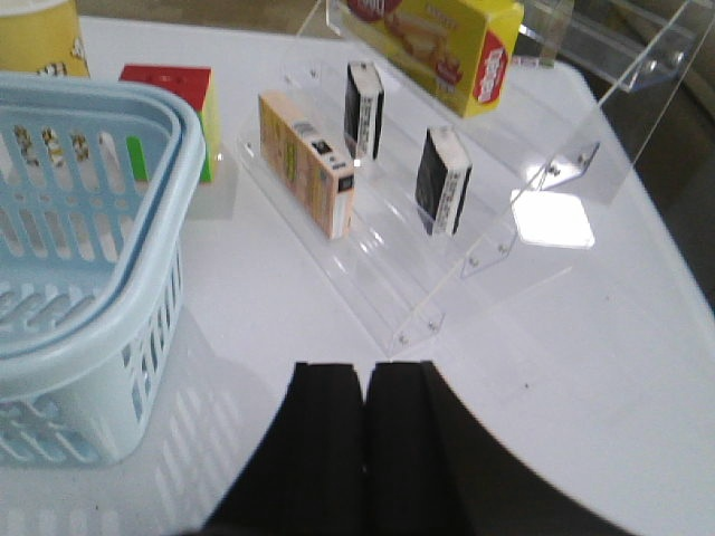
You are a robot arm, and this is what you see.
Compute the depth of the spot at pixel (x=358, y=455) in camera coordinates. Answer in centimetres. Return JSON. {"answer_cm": 8.6}
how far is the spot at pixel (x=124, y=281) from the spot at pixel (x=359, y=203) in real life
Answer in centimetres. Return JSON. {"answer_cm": 35.4}
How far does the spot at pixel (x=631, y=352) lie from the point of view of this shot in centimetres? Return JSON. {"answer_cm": 48.5}
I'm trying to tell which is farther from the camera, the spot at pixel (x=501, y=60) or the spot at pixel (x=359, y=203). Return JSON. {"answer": "spot at pixel (x=359, y=203)"}
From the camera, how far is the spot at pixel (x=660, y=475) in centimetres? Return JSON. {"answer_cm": 41.1}
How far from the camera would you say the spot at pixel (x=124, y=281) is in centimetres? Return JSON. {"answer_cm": 25.7}
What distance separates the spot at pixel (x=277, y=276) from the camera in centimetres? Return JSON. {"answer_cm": 50.9}
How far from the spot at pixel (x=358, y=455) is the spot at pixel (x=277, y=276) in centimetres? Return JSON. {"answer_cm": 42.9}
